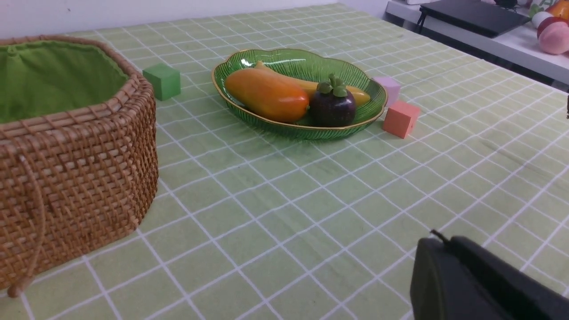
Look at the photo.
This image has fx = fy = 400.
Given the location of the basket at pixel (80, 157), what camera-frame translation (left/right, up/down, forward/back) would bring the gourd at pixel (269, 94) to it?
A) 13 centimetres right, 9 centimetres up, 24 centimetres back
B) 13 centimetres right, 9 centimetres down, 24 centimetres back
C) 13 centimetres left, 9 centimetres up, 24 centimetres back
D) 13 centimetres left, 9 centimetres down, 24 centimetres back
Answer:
D
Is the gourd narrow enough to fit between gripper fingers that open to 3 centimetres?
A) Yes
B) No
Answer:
B
